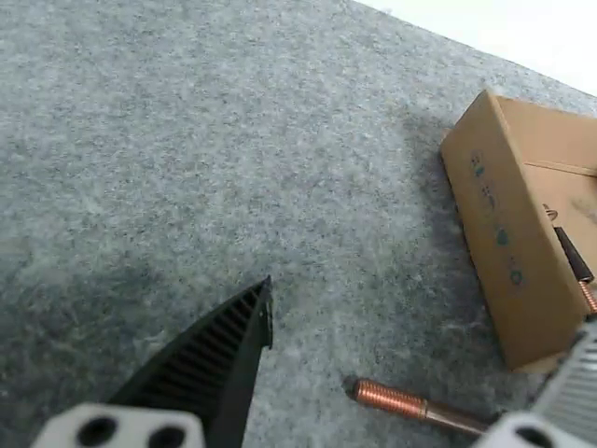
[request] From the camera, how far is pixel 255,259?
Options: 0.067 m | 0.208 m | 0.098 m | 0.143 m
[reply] 0.208 m
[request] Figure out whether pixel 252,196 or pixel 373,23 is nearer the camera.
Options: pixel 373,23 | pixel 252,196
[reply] pixel 252,196
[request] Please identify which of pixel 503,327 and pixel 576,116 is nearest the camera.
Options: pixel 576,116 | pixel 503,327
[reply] pixel 503,327
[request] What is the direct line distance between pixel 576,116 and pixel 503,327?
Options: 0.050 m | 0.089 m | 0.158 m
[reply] 0.158 m
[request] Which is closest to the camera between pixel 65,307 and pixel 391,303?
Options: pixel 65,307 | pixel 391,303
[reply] pixel 65,307
